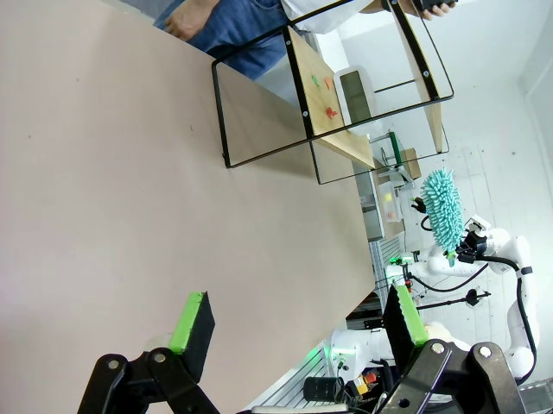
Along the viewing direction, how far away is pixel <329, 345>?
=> 99.0 centimetres
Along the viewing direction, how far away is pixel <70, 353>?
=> 22.6 centimetres
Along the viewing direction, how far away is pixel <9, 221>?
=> 20.6 centimetres
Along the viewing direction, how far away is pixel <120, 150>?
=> 33.3 centimetres
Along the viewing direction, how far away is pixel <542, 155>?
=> 256.5 centimetres
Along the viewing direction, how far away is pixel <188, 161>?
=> 43.2 centimetres
